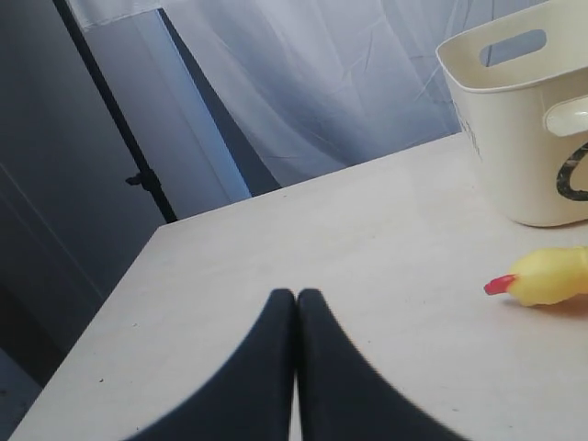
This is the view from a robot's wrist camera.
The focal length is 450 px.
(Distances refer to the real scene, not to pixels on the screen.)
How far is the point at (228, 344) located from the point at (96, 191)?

81.5cm.

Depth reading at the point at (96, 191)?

112.3cm.

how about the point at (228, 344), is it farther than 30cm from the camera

Yep.

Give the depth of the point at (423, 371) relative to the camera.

33.3cm.

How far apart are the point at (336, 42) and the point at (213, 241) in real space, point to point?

39.8cm.

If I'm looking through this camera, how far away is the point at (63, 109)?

102.1cm.

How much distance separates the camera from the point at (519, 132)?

36.4cm.

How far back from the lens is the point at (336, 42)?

77.6cm.

